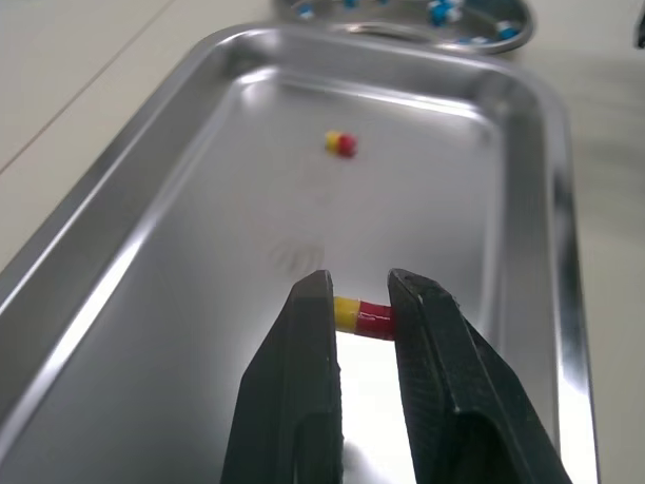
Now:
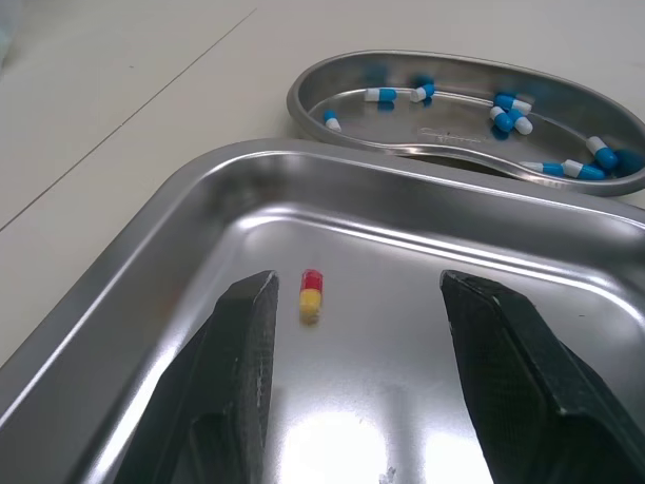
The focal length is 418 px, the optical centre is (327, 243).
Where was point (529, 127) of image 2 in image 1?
[454, 15]
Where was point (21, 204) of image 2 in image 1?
[93, 75]
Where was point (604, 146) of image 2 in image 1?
[508, 27]
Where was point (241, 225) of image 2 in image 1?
[239, 81]
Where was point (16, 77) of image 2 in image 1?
out of view
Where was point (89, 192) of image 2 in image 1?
[137, 67]
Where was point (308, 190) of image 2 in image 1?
[286, 57]
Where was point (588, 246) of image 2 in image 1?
[468, 85]
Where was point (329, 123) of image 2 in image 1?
[304, 16]
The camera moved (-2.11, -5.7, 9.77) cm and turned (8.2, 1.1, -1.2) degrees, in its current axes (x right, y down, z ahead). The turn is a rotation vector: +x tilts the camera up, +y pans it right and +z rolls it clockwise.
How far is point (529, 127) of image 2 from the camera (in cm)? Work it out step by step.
In image 1: (454, 15)
Lens distortion: small
Without the rotation = (454, 15) rotated by (-8.2, -1.1, 1.2) degrees = (441, 91)
Shift in x = 441 - 529 = -88 px
Pixels from centre = 441 - 327 = 114 px
Depth = (focal length * move right - pixels from centre * move ahead) / shift = (418 * (-2.11) - 114 * 9.77) / (-88) = (-881.98 - 1113.78) / (-88) = -1995.76 / (-88) = 22.7 cm
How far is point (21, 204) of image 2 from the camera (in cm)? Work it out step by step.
In image 1: (93, 75)
Lens distortion: small
Without the rotation = (93, 75) rotated by (-8.2, -1.1, 1.2) degrees = (96, 135)
Shift in x = 96 - 21 = 75 px
Pixels from centre = 96 - 327 = -231 px
Depth = (focal length * move right - pixels from centre * move ahead) / shift = (418 * (-2.11) - (-231) * 9.77) / 75 = (-881.98 - (-2256.87)) / 75 = 1374.89 / 75 = 18.3 cm
